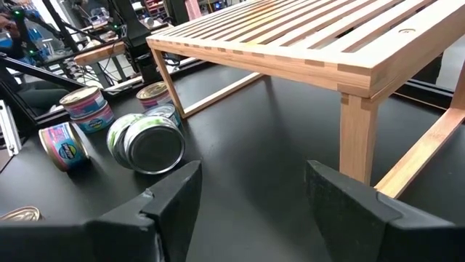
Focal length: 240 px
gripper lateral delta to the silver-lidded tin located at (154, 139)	12.0 centimeters to the left
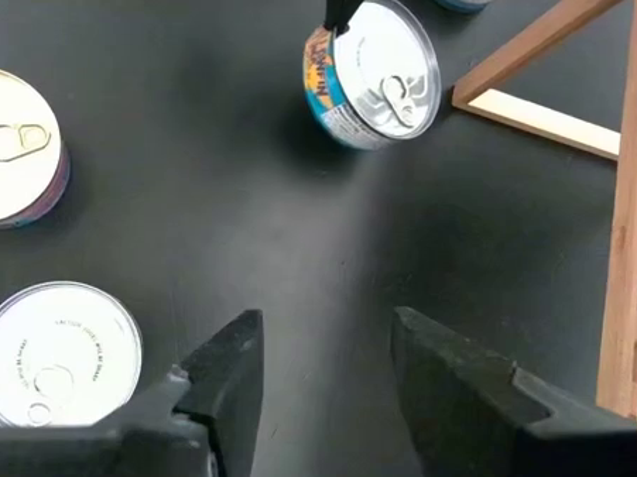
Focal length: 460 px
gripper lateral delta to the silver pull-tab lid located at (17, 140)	15.0 centimeters to the left
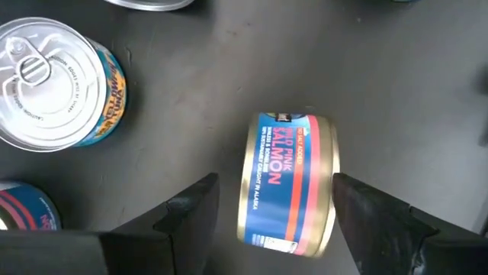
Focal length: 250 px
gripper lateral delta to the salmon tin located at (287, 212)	0.9 centimeters to the right
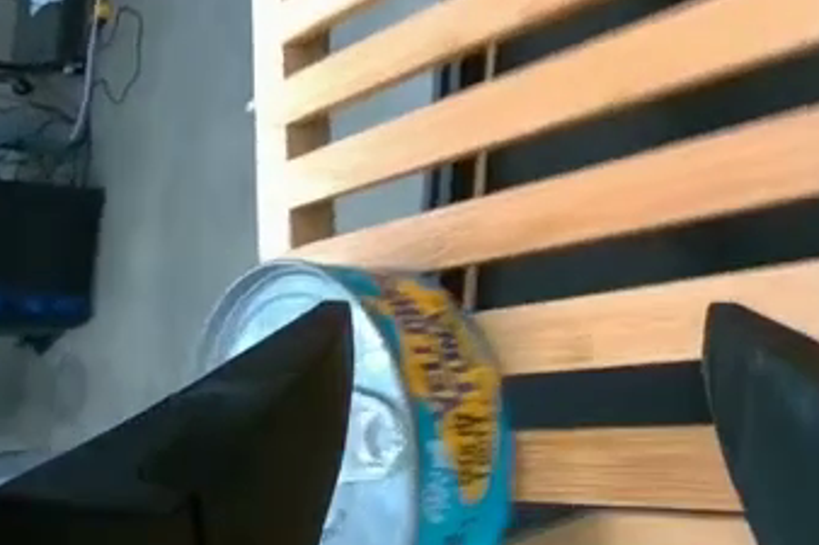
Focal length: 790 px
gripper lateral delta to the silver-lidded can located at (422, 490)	1.8 centimeters to the left
